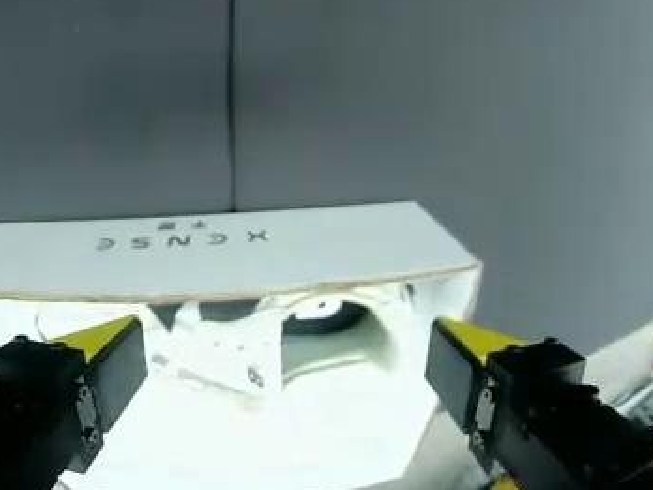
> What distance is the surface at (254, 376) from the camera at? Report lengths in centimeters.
about 23.5 centimetres
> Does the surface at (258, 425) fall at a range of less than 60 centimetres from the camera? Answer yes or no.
yes
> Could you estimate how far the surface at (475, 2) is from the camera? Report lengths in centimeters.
about 25.6 centimetres
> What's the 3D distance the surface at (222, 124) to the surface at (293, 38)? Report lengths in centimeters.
about 7.9 centimetres
